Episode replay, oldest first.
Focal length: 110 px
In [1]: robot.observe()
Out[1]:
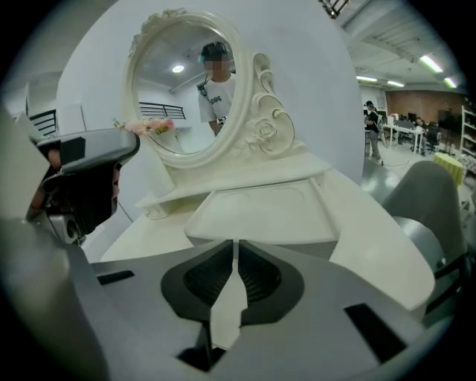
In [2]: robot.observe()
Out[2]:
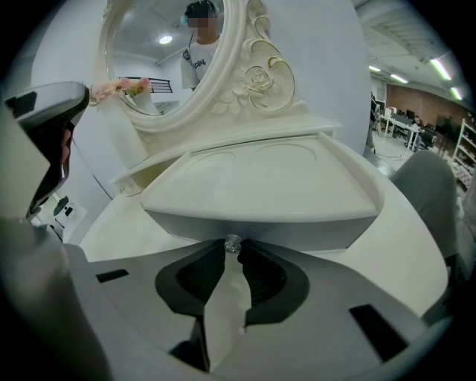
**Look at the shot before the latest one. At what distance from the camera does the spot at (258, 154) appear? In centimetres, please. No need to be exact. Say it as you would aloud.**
thirty-five centimetres

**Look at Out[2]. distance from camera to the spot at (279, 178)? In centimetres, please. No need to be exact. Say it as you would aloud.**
ten centimetres

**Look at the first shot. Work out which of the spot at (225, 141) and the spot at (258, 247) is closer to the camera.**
the spot at (258, 247)

